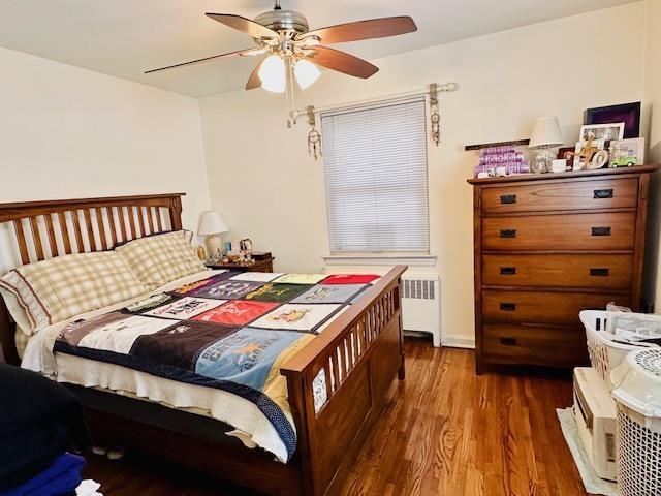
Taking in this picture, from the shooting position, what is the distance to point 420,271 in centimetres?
314

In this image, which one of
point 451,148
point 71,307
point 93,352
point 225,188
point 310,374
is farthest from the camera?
point 225,188

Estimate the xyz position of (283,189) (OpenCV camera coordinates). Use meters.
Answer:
(-0.45, -0.56, 3.55)

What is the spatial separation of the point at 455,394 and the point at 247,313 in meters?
1.46

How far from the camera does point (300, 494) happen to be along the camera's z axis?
141cm

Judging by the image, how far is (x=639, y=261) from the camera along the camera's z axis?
2109 millimetres

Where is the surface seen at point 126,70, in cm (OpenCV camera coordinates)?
(-157, -136, 284)

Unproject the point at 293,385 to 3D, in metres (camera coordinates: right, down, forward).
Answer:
(-0.13, 0.48, 1.28)

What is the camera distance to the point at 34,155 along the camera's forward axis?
8.03 feet

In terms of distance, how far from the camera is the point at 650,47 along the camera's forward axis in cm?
225

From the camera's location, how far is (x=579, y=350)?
7.66ft

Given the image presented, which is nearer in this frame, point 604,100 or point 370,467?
point 370,467

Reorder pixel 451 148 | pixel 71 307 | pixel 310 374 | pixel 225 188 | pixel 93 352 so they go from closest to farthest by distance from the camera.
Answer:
pixel 310 374 → pixel 93 352 → pixel 71 307 → pixel 451 148 → pixel 225 188

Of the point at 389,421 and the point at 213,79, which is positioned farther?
the point at 213,79

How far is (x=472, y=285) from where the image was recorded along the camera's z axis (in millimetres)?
2988

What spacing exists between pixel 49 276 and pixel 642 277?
359 centimetres

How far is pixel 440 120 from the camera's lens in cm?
288

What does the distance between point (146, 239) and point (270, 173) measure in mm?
1277

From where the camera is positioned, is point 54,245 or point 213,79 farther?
point 213,79

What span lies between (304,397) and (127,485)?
1.20 m

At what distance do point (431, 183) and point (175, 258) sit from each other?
2.14 m

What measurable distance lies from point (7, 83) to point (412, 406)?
3.25 m

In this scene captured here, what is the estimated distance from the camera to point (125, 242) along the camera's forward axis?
293 centimetres
